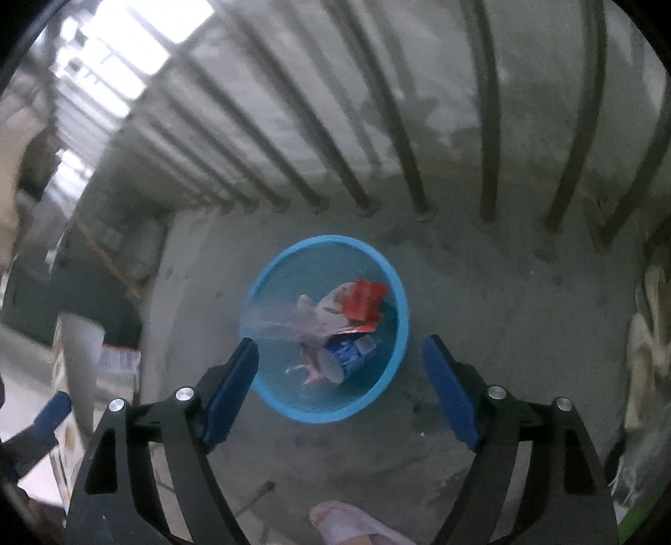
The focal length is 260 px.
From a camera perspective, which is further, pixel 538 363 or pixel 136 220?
pixel 136 220

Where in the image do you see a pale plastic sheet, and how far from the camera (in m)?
(276,320), 0.395 m

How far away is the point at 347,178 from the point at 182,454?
1.878 feet

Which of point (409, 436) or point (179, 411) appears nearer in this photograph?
point (179, 411)

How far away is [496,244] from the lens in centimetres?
48.0

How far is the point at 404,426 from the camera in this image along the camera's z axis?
1.380 ft

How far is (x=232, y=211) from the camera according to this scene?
3.102 feet

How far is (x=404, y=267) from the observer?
0.550m

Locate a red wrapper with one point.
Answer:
(362, 300)

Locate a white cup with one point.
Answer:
(80, 348)

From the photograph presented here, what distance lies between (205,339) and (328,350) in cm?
53.0

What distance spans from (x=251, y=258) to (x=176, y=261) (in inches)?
20.87

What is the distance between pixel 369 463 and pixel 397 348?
1.025 ft

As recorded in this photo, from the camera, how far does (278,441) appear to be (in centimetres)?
49.7

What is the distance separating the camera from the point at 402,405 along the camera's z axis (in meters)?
0.444

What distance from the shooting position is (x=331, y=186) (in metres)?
0.740

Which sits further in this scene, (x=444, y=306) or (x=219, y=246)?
(x=219, y=246)

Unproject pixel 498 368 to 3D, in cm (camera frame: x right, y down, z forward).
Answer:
(28.8, 17.0, 38.8)

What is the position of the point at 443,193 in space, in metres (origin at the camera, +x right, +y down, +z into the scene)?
(0.252, -0.201, 0.580)

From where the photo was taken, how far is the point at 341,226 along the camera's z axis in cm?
67.3
